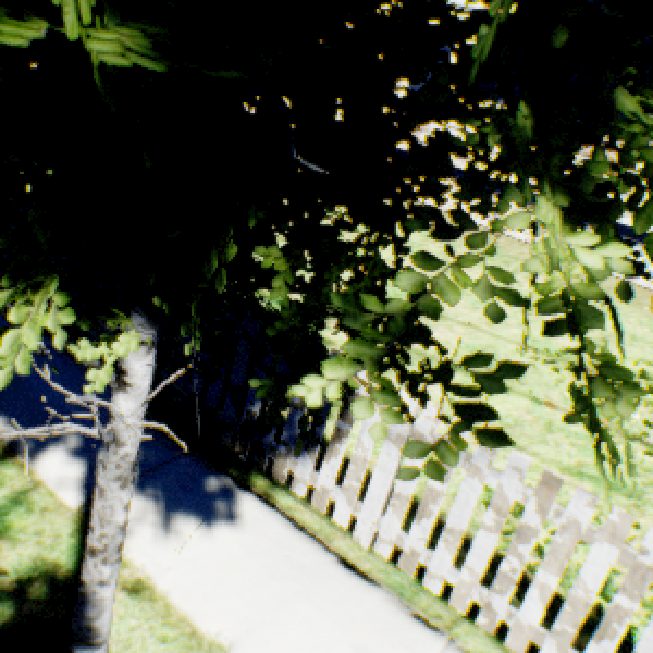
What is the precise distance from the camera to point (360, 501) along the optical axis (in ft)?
17.1

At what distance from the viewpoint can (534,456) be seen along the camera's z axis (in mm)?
7092

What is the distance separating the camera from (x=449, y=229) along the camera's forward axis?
1684mm

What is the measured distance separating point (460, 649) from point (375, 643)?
0.55 m

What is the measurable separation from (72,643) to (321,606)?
5.58ft

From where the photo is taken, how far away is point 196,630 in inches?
161

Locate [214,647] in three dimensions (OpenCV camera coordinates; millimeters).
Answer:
(-661, 1766, 4023)

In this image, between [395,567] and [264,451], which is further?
[264,451]

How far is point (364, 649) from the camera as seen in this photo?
14.3 ft

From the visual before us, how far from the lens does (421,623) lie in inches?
183

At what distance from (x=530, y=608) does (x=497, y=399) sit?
3528 mm

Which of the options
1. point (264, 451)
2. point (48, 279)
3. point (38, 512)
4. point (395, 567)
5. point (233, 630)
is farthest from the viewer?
point (264, 451)

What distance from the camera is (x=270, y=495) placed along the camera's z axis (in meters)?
5.29

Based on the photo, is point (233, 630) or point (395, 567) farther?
point (395, 567)

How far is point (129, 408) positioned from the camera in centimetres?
278

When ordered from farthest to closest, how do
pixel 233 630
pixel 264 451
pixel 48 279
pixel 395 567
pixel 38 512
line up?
pixel 264 451 > pixel 395 567 > pixel 38 512 > pixel 233 630 > pixel 48 279

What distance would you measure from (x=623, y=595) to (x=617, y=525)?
404mm

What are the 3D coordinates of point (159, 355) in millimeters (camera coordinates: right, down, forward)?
(-723, 114, 2907)

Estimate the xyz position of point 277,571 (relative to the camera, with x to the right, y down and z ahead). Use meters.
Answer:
(-0.36, 1.56, 4.67)

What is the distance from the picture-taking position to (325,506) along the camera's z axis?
17.5 ft

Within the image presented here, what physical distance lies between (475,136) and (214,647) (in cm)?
336

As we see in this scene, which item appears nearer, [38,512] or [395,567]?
[38,512]

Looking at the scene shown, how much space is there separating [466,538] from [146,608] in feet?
8.61
